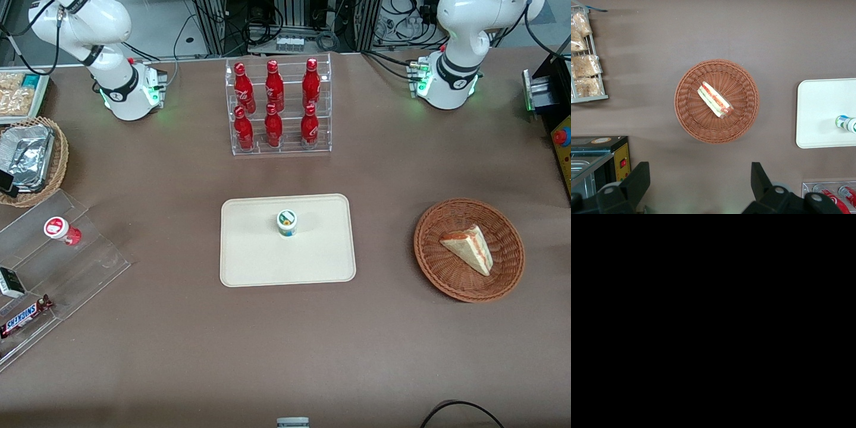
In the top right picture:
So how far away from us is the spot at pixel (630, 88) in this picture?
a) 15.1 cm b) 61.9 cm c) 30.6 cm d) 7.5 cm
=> b
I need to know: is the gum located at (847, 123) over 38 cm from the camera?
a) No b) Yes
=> b
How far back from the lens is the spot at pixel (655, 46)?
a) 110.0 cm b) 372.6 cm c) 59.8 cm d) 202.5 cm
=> c
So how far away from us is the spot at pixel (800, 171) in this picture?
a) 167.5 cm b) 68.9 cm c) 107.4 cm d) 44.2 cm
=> b
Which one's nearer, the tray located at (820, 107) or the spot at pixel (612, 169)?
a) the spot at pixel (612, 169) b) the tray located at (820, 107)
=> a
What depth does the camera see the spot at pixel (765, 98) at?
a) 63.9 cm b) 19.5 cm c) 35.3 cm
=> a
